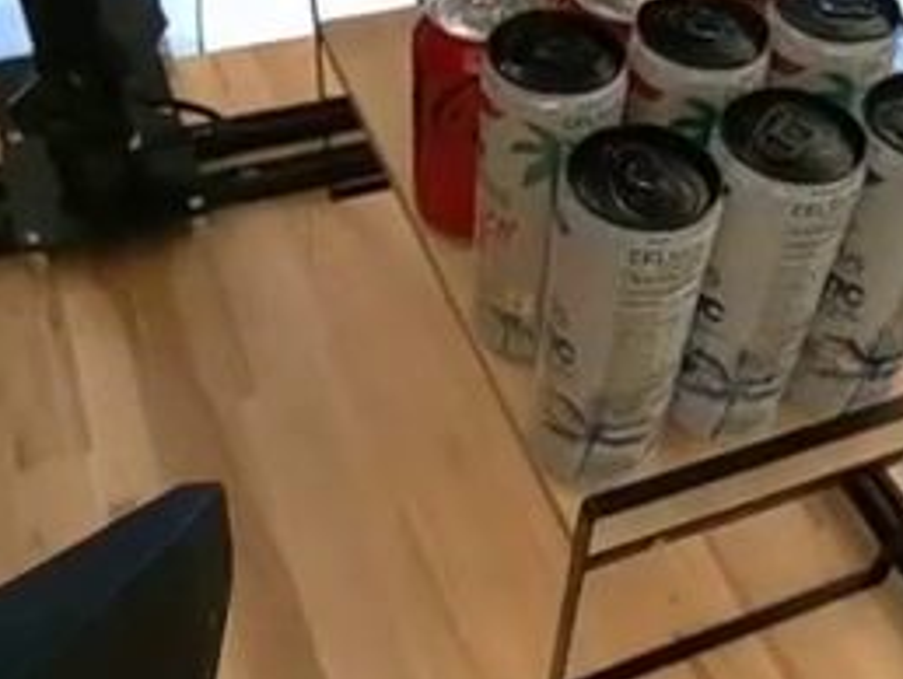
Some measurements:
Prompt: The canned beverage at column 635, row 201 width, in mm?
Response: about 52 mm

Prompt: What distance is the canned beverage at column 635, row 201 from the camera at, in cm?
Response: about 38.5 cm

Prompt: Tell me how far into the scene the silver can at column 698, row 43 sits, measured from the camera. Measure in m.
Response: about 0.451 m

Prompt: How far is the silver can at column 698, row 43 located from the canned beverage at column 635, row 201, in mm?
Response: about 101 mm

